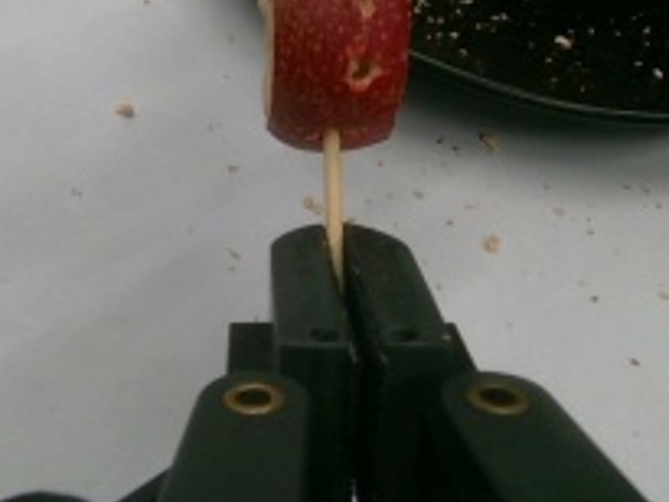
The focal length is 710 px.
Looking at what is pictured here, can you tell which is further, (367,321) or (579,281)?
(579,281)

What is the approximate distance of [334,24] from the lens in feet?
0.28

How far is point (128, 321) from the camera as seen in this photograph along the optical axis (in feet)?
0.47

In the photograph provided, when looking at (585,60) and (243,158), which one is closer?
(243,158)

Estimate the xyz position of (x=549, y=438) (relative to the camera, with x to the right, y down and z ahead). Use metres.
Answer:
(0.019, 0.017, 0.066)

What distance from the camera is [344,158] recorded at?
0.603 ft

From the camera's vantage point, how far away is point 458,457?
6.7 centimetres

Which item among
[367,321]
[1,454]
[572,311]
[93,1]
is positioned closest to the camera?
[367,321]

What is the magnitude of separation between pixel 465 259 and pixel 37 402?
0.329 ft

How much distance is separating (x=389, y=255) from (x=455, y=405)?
29 mm

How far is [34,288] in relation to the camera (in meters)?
0.14

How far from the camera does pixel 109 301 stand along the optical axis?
0.474 ft

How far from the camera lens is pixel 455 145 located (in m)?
0.20

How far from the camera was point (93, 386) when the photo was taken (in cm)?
13.3

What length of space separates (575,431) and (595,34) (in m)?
0.19

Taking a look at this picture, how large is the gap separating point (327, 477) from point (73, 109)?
131 mm

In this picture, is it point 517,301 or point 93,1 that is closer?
point 517,301

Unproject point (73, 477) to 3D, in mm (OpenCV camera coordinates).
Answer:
(-47, 40, 122)

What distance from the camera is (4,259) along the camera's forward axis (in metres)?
0.14

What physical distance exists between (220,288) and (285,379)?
8.1 centimetres

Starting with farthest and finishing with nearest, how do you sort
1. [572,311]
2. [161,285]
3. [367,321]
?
[572,311], [161,285], [367,321]

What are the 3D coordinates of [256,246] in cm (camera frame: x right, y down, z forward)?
(-1.8, -0.1, 16.1)
